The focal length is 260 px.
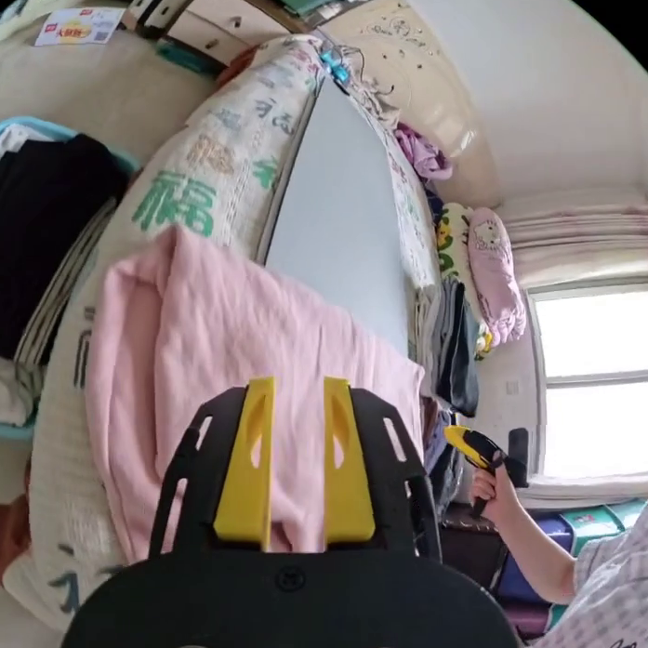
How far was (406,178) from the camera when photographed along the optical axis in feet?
3.874

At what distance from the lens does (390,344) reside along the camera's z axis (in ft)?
1.781

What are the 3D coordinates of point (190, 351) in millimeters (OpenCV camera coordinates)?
(-108, 20, 193)

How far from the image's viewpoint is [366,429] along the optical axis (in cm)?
8.8

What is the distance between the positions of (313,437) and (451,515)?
1.230 m

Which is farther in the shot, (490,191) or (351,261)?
(490,191)

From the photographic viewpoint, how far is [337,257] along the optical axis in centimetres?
43.2

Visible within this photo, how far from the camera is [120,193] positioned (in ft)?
1.091

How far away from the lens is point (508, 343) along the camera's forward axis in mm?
1542

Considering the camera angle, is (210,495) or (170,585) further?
(210,495)

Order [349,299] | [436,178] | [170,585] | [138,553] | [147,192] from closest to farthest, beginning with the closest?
[170,585] → [138,553] → [147,192] → [349,299] → [436,178]

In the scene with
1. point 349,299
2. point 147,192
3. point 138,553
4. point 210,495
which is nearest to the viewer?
point 210,495

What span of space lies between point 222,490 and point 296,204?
386 millimetres

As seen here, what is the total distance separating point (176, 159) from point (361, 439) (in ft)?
1.138

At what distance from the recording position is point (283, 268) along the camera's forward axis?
31.7cm

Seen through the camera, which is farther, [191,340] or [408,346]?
[408,346]

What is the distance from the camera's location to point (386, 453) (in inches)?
3.07

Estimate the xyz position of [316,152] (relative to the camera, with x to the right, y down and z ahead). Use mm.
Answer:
(-7, -347, 478)

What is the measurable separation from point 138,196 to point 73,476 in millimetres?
265

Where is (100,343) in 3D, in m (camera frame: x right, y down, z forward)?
(-0.156, 0.006, 0.142)

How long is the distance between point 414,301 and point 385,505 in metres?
0.749

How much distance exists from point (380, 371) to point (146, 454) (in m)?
0.370

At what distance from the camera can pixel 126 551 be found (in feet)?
0.342
